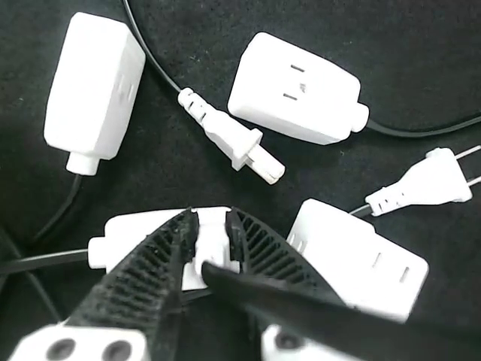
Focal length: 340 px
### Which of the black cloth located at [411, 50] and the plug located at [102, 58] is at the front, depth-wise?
plug

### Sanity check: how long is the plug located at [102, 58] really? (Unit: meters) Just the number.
0.056

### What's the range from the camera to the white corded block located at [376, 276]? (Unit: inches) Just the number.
5.0

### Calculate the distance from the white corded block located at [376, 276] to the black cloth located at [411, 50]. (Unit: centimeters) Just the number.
10.2

